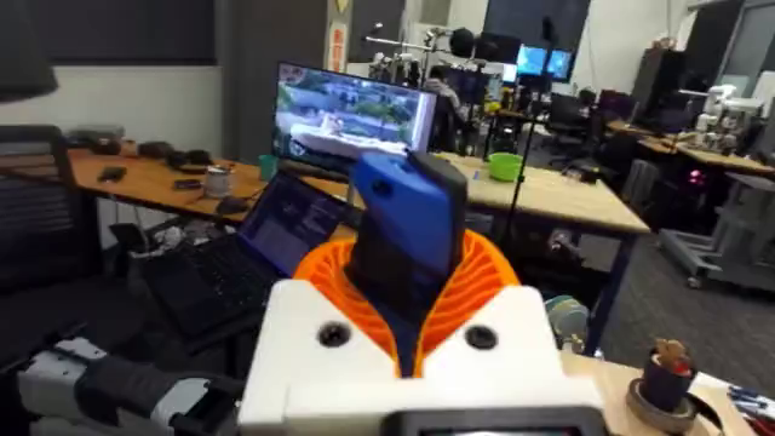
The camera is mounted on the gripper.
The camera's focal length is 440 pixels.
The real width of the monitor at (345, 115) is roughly thirty-six centimetres.
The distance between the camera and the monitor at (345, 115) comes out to one hundred sixty-three centimetres.
